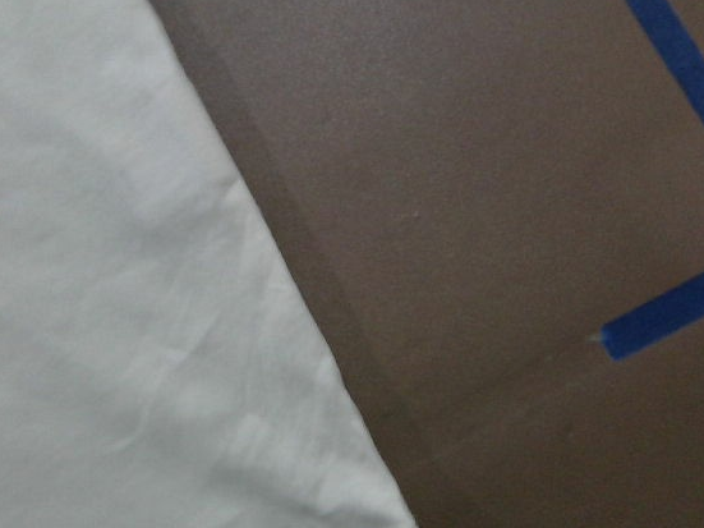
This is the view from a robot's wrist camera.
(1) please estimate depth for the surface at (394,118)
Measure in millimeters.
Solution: 170 millimeters
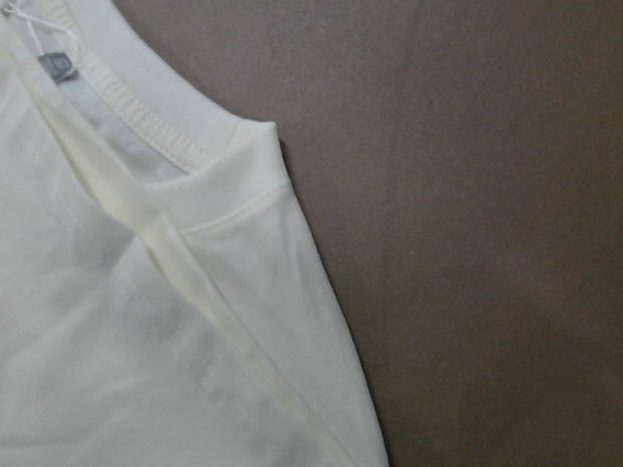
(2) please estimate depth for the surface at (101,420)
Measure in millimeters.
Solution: 180 millimeters
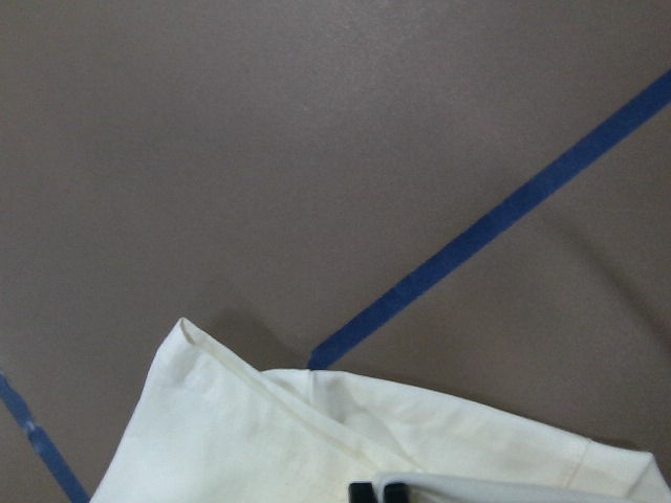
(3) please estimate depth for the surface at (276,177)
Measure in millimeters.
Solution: 213 millimeters
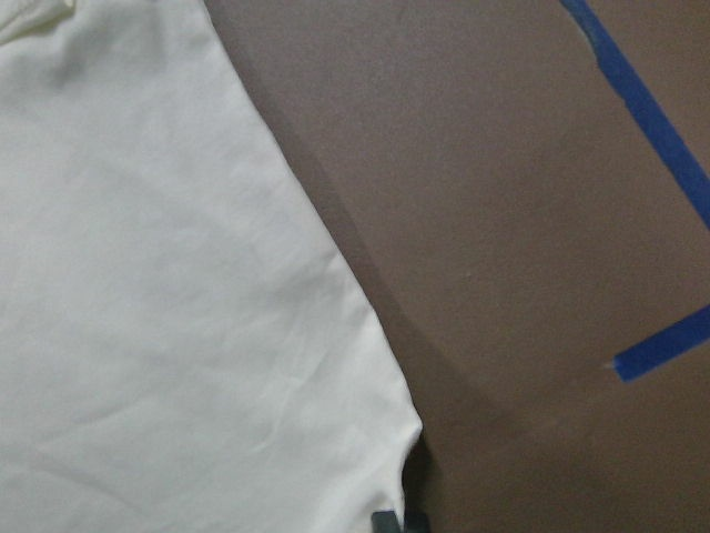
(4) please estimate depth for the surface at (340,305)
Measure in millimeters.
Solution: 196 millimeters
